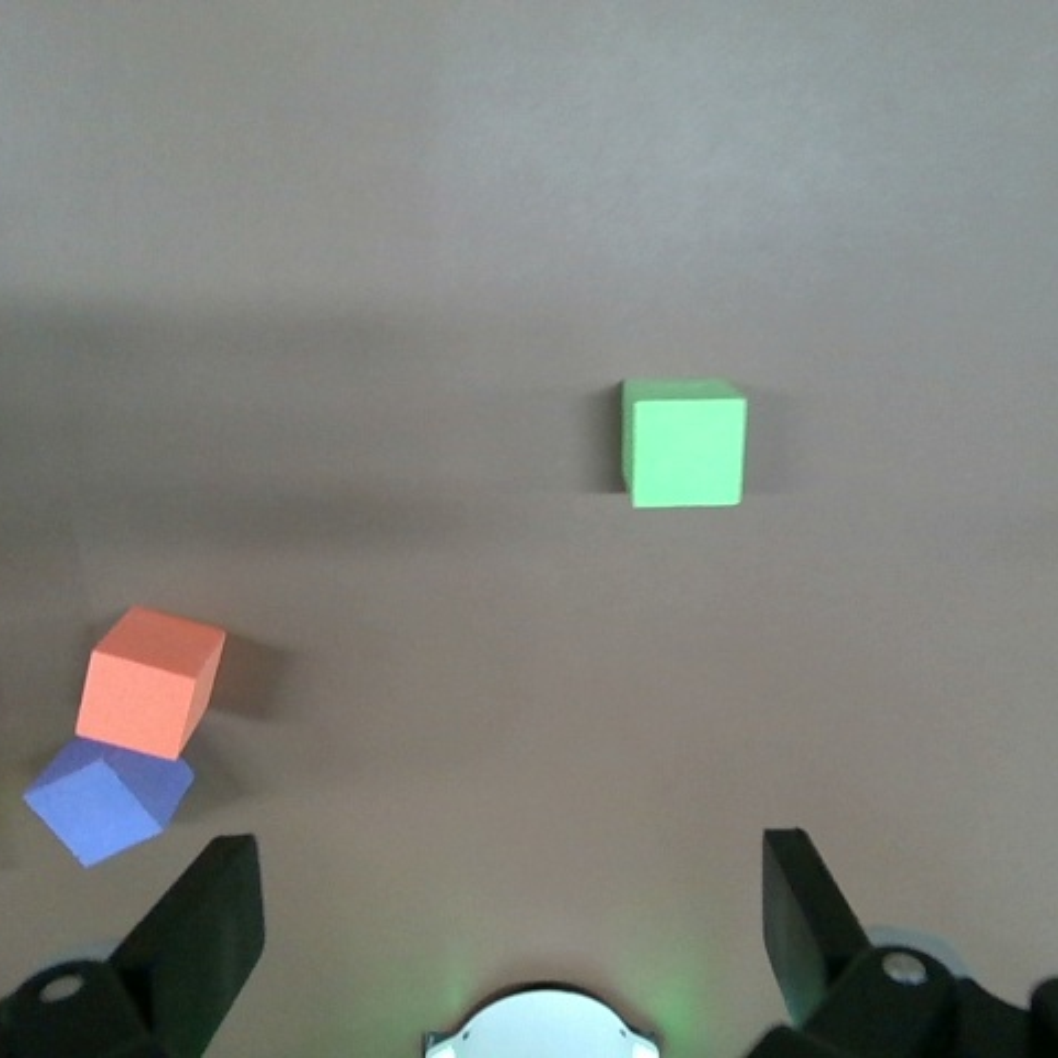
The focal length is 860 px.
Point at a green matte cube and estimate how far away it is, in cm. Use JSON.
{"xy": [686, 424], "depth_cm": 46.5}
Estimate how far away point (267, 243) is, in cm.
47.2
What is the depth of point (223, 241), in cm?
47.0
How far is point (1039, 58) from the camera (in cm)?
46.3
